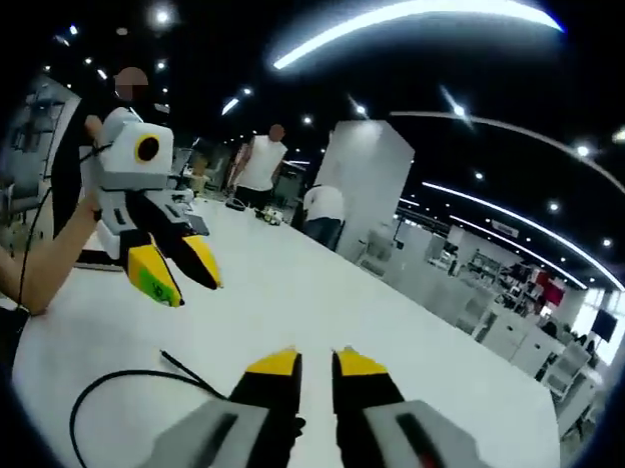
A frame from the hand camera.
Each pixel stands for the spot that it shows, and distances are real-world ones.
Straight-line distance, the spot at <418, 366> to the spot at <278, 234>: 38 inches.
Straight-line distance, the spot at <319, 119> to the spot at <456, 127>: 99 inches.
Straight-line distance, the spot at <480, 223> to the spot at <236, 358>: 254 inches.
Comparing the spot at <480, 223> and the spot at <319, 119>, the more distant object is the spot at <480, 223>.
By my estimate, the spot at <418, 366> is 14 inches from the camera.
Comparing the spot at <278, 234> with the spot at <456, 127>, the nearer to the camera is the spot at <278, 234>.
